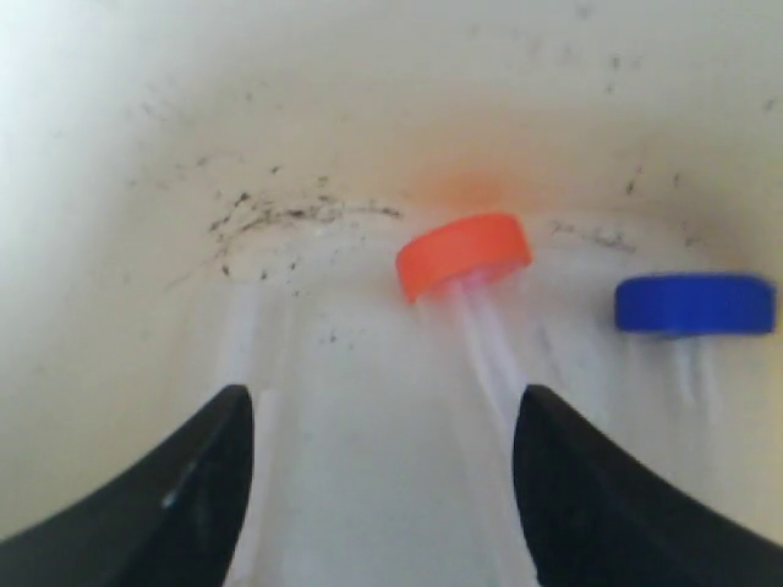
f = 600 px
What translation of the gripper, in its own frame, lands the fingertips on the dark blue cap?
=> Right by 0.079 m, then up by 0.013 m, then forward by 0.027 m
